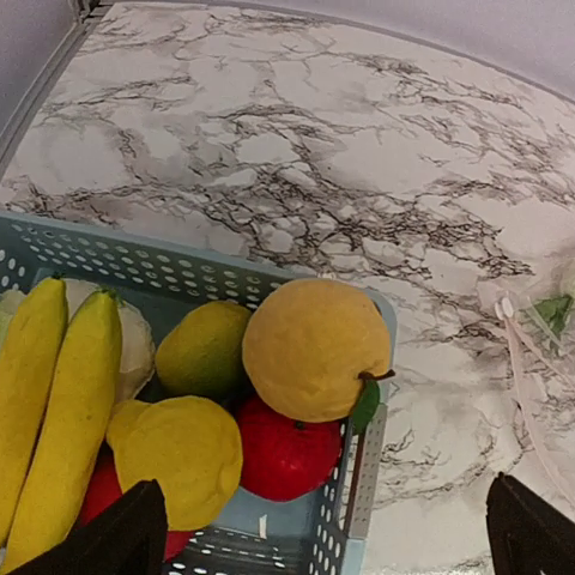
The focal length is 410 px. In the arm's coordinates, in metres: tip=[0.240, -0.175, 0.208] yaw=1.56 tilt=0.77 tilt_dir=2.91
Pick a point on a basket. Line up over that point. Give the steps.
Basket: pixel (316, 533)
Going straight down, the gripper lands at: (281, 464)
Offset right in the picture ≈ 0.028 m
Offset up in the picture ≈ -0.056 m
Picture right, in the arm's axes = (cos(yaw), sin(yaw)) = (cos(1.56), sin(1.56)) = (0.011, 1.000)
Picture up, in the arm's axes = (-sin(yaw), cos(yaw)) = (-1.000, 0.011)
Move = offset right * picture right + offset up * picture up = 0.028 * (0.011, 1.000) + (-0.056) * (-1.000, 0.011) = (0.056, 0.027) m
New position = tip + move = (0.240, -0.175) + (0.056, 0.027) = (0.296, -0.148) m
Length of the move = sqrt(0.056^2 + 0.027^2) = 0.062 m
Lined up before the move (within 0.02 m)? 0.062 >= 0.02, so no
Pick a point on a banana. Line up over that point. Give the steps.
Banana: pixel (82, 398)
Going straight down, the gripper lands at: (281, 464)
Offset right in the picture ≈ -0.103 m
Offset up in the picture ≈ 0.029 m
Picture right, in the arm's axes = (cos(yaw), sin(yaw)) = (cos(1.56), sin(1.56)) = (0.011, 1.000)
Picture up, in the arm's axes = (-sin(yaw), cos(yaw)) = (-1.000, 0.011)
Move = offset right * picture right + offset up * picture up = -0.103 * (0.011, 1.000) + 0.029 * (-1.000, 0.011) = (-0.030, -0.103) m
New position = tip + move = (0.240, -0.175) + (-0.030, -0.103) = (0.210, -0.278) m
Length of the move = sqrt((-0.030)^2 + (-0.103)^2) = 0.107 m
Lined up before the move (within 0.02 m)? 0.107 >= 0.02, so no
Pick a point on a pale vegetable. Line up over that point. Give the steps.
Pale vegetable: pixel (138, 358)
Going straight down, the gripper lands at: (281, 464)
Offset right in the picture ≈ -0.090 m
Offset up in the picture ≈ 0.060 m
Picture right, in the arm's axes = (cos(yaw), sin(yaw)) = (cos(1.56), sin(1.56)) = (0.011, 1.000)
Picture up, in the arm's axes = (-sin(yaw), cos(yaw)) = (-1.000, 0.011)
Move = offset right * picture right + offset up * picture up = -0.090 * (0.011, 1.000) + 0.060 * (-1.000, 0.011) = (-0.061, -0.089) m
New position = tip + move = (0.240, -0.175) + (-0.061, -0.089) = (0.179, -0.264) m
Length of the move = sqrt((-0.061)^2 + (-0.089)^2) = 0.108 m
Lined up before the move (within 0.02 m)? 0.108 >= 0.02, so no
